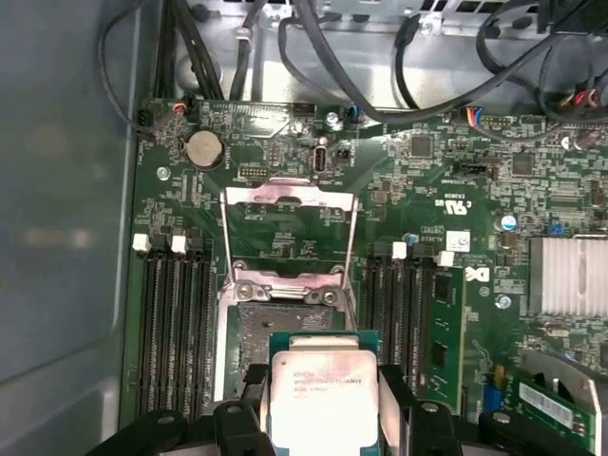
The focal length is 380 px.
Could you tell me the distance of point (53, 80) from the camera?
0.145m

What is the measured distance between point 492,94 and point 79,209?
0.236m

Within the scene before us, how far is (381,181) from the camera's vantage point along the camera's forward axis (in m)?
0.214

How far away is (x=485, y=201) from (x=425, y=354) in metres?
0.092

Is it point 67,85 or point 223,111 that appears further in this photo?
point 223,111

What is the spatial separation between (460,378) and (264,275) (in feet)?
0.351

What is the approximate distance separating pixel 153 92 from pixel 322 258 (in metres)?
0.144

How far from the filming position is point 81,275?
0.172 meters

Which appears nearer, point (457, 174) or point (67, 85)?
point (67, 85)

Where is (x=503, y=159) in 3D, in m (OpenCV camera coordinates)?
(0.115, -0.042, 0.214)

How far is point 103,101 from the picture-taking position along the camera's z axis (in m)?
0.182

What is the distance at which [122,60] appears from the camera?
19.7 cm

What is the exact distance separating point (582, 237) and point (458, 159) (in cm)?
8.0

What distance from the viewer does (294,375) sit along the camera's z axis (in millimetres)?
151

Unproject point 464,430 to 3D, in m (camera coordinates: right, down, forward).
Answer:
(0.046, 0.056, 0.105)

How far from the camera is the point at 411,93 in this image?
22.9 cm

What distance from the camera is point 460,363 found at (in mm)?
175

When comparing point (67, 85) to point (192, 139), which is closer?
point (67, 85)

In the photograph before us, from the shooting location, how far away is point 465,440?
10.1cm

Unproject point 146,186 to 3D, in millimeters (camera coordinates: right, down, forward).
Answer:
(-88, -26, 215)

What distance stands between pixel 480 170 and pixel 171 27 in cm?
20.4
